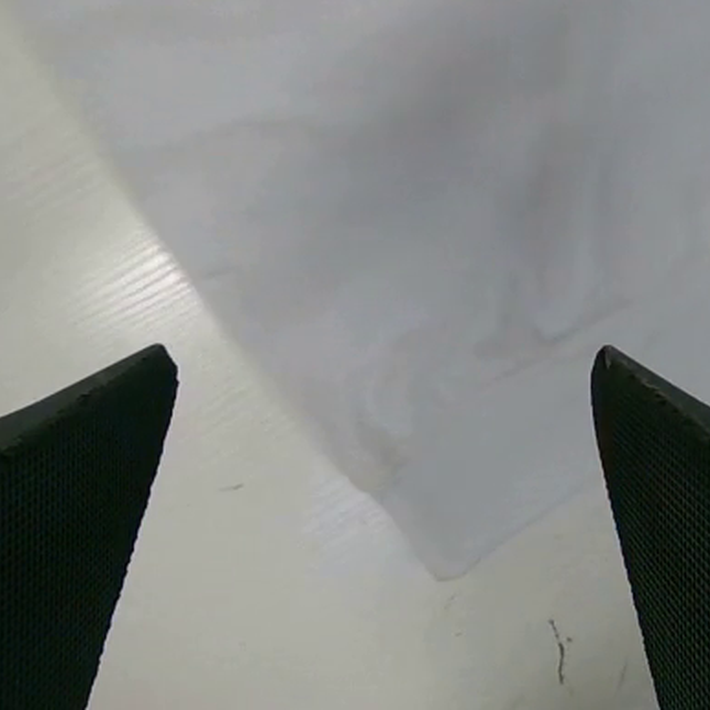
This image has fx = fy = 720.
> how much distance between gripper fingers and the white fabric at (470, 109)
19.2 cm
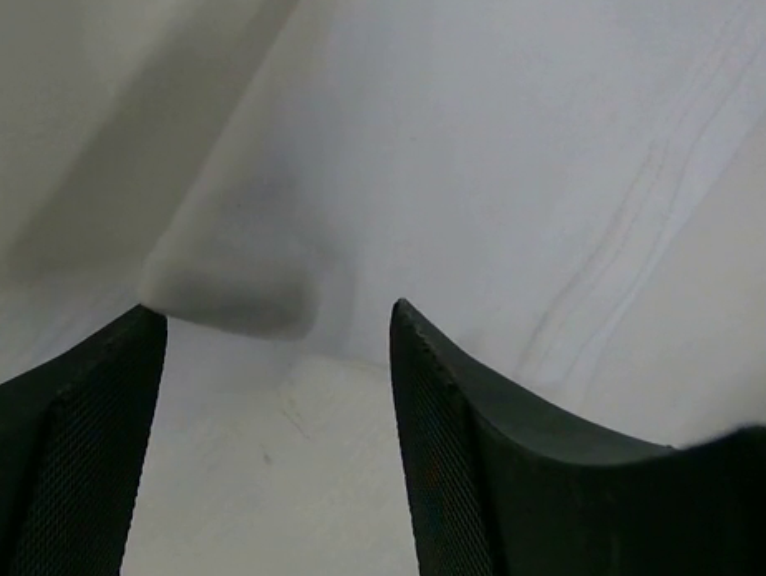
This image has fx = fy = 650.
> how much distance between gripper fingers and the white fabric at (272, 85)
5.7 cm
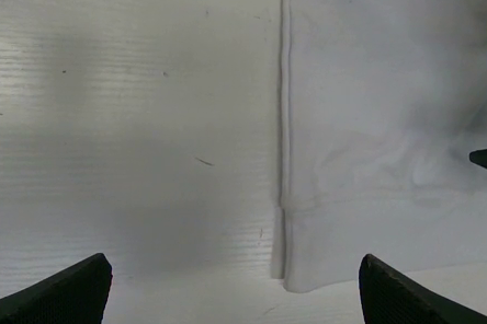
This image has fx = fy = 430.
> how much distance between gripper fingers and the white fabric at (406, 36)
24.2 cm
